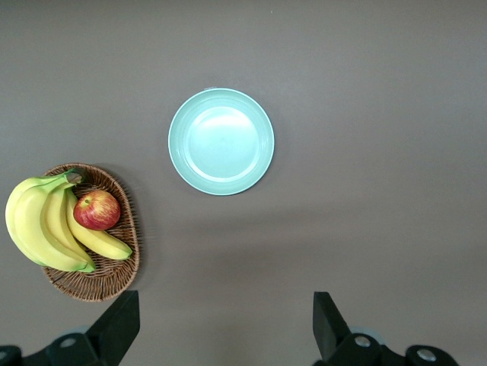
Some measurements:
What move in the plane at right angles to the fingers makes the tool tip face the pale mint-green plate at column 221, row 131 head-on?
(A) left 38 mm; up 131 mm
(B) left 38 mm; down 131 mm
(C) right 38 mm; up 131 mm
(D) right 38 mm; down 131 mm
A
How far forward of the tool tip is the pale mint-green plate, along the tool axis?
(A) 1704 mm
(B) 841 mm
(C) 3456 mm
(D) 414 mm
D
